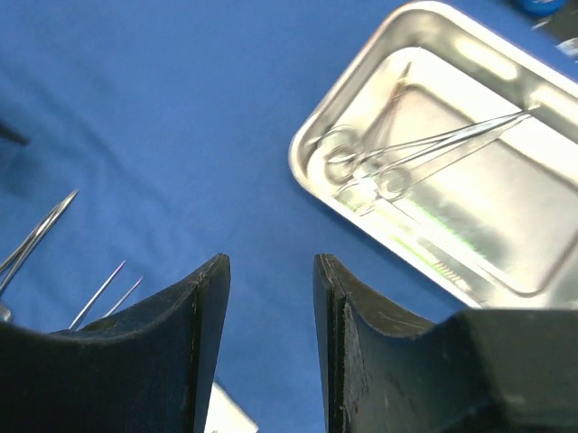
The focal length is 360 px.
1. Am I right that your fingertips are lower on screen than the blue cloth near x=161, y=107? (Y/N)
Y
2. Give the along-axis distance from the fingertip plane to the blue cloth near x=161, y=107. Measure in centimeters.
18.3
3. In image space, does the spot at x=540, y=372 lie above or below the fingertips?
below
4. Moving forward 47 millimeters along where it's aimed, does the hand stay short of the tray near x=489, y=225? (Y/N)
Y
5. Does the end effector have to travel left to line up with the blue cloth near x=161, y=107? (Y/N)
Y
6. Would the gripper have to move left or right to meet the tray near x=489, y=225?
right
